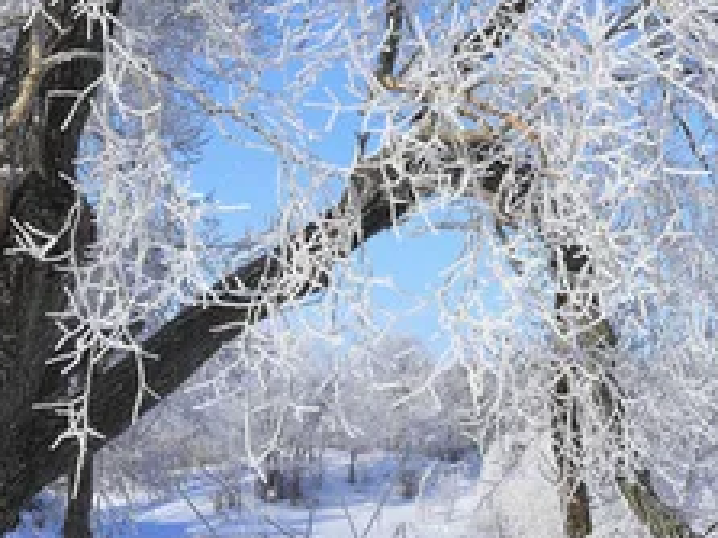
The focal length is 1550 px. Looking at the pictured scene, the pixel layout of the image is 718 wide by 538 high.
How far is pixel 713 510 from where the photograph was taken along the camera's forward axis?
839 cm

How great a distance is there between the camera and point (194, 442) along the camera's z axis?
12.3 meters

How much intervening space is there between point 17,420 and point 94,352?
62 cm

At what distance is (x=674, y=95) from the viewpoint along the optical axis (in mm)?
4758

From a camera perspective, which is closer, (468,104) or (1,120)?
(468,104)

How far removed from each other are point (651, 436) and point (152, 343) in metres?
2.12

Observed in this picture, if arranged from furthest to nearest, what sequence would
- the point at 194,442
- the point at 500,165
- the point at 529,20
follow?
the point at 194,442, the point at 500,165, the point at 529,20

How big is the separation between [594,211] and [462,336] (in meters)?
0.51

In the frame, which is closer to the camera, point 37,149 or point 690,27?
point 690,27

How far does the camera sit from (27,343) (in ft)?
16.7

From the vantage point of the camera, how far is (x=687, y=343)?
4794mm

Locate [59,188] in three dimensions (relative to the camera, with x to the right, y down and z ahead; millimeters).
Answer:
(-959, -257, 5221)

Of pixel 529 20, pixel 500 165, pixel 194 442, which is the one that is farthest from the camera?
pixel 194 442

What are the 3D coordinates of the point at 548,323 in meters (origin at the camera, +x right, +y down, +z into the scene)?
(0.56, 0.16, 4.54)

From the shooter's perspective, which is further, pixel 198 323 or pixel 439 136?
pixel 198 323

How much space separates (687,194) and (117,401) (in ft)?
6.74

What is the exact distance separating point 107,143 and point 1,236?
60 centimetres

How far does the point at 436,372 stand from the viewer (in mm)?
3998

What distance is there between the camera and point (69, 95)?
5.01 metres

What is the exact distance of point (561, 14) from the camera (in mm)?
3936

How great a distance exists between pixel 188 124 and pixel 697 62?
15.5 feet

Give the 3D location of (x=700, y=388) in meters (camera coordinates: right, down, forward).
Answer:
(1.20, 0.42, 5.38)

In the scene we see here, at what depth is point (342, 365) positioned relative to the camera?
421 cm
